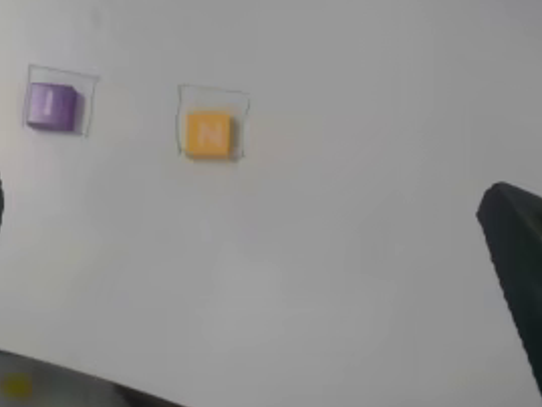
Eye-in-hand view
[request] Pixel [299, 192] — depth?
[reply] 17.9 inches, roughly.
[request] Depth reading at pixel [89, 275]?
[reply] Pixel [89, 275] sits about 17.3 inches away.
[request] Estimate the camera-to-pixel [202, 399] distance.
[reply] Depth: 17.1 inches.
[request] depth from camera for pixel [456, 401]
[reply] Pixel [456, 401] sits about 17.5 inches away.
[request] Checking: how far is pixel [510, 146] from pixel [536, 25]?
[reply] roughly 3.4 inches
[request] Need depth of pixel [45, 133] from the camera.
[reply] Depth: 17.7 inches.
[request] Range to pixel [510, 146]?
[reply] Estimated at 18.4 inches.
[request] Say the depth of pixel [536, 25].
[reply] Roughly 18.8 inches from the viewpoint.
